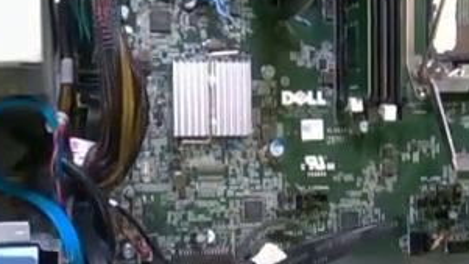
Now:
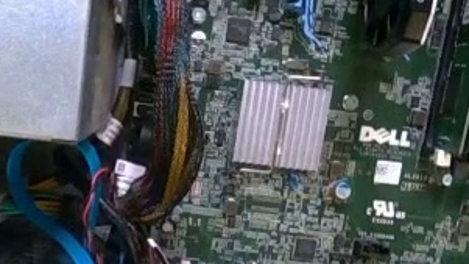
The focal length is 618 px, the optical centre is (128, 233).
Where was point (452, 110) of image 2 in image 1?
[355, 62]
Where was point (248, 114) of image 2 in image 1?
[180, 93]
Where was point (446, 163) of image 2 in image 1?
[359, 108]
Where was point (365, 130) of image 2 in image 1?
[285, 95]
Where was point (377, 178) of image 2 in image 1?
[304, 136]
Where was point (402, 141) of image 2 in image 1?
[319, 100]
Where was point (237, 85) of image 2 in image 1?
[166, 68]
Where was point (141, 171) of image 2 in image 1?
[93, 144]
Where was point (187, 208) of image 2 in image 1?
[140, 187]
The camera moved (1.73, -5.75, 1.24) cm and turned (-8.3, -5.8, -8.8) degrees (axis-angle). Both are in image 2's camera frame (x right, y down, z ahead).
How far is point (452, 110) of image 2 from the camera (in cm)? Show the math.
Same point in image 1: (355, 62)
Lens distortion: small
Without the rotation = (355, 62) rotated by (8.3, 5.8, 8.8) degrees = (476, -3)
Disparity in y = -3 - 110 = -113 px
Pixels from centre = -3 - 233 = -236 px
Depth = (focal length * move down - pixels from centre * move ahead) / disparity = (618 * (-5.75) - (-236) * 1.24) / (-113) = (-3553.5 - (-292.64)) / (-113) = -3260.86 / (-113) = 28.9 cm
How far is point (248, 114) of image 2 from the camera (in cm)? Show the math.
Same point in image 1: (180, 93)
Lens distortion: small
Without the rotation = (180, 93) rotated by (8.3, 5.8, 8.8) degrees = (277, 8)
Disparity in y = 8 - 114 = -106 px
Pixels from centre = 8 - 233 = -225 px
Depth = (focal length * move down - pixels from centre * move ahead) / disparity = (618 * (-5.75) - (-225) * 1.24) / (-106) = (-3553.5 - (-279)) / (-106) = -3274.5 / (-106) = 30.9 cm
